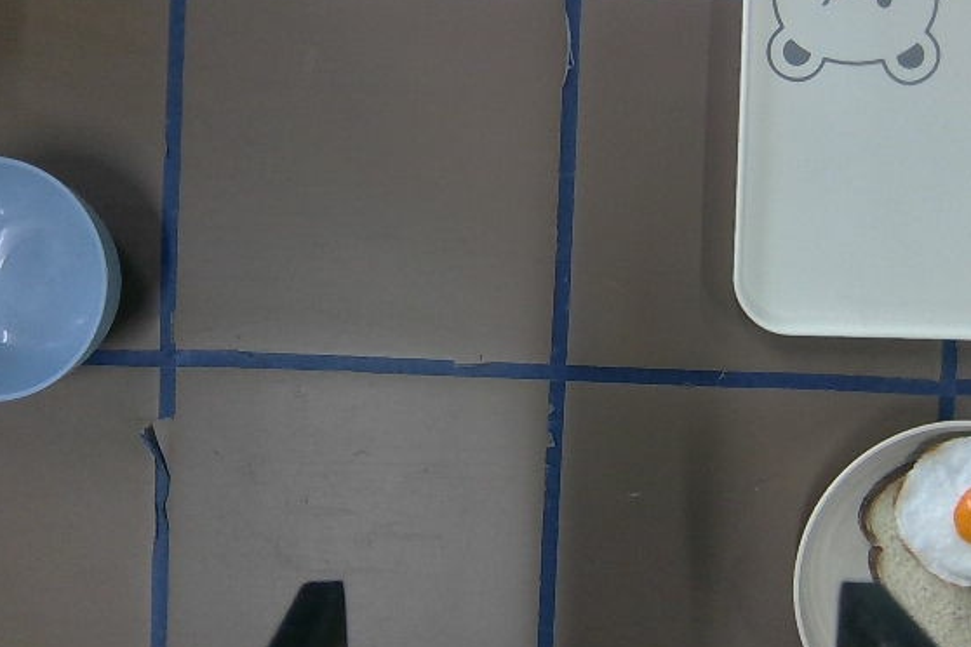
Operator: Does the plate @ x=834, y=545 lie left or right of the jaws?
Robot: right
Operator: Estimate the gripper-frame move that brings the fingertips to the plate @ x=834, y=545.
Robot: right: 17.8 cm, down: 12.0 cm and forward: 32.2 cm
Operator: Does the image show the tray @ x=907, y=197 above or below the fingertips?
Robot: above
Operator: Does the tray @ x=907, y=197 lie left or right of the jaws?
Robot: right
